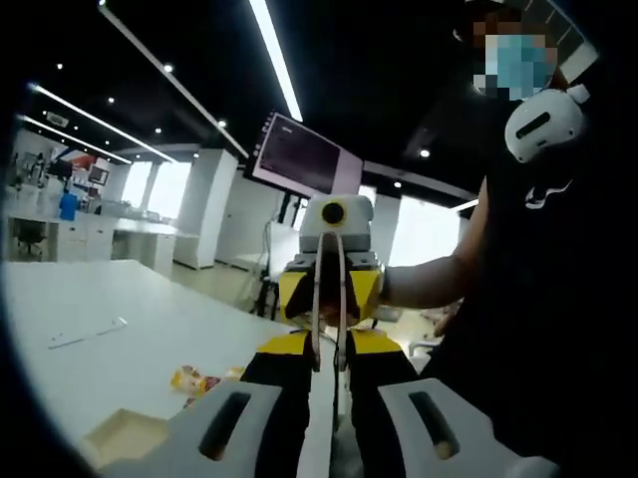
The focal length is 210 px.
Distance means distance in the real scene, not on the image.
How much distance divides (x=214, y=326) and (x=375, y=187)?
15.227ft

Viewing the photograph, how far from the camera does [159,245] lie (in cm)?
235.9

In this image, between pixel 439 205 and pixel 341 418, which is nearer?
pixel 341 418

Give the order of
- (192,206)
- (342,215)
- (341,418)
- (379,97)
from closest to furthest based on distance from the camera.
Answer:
(342,215), (341,418), (379,97), (192,206)

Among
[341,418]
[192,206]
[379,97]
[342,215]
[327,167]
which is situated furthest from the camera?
[192,206]

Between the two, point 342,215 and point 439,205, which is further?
point 439,205

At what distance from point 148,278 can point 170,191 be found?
489.2 centimetres

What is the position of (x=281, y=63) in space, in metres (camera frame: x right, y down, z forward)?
(-0.389, -1.518, 1.285)

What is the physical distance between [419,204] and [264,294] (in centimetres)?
461.0

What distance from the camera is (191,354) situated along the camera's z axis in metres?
0.39

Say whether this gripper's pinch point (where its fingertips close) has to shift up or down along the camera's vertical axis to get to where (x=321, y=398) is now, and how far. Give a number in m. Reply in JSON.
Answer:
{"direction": "down", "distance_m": 0.302}

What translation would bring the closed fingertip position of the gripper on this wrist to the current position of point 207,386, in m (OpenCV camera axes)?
(-0.236, 0.240, 0.171)

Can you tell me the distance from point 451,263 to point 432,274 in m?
0.04

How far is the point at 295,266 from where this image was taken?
0.18 meters

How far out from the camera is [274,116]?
76.6 cm

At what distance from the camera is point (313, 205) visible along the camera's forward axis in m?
0.22

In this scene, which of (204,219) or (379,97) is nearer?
(379,97)

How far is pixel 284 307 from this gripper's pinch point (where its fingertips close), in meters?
0.03

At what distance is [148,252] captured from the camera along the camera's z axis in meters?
2.24

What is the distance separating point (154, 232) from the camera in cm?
215.5

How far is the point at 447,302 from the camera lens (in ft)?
1.03

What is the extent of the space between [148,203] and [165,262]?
9.963 ft

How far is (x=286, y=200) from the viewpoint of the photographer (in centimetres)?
100.4

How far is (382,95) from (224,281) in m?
3.88

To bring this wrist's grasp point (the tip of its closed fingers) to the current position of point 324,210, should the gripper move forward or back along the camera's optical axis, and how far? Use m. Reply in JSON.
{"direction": "forward", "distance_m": 0.091}

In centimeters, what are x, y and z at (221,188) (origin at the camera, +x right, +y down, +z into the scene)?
(-233.5, -116.6, 415.8)

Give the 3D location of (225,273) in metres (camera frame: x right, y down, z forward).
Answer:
(-2.169, 0.684, 4.108)
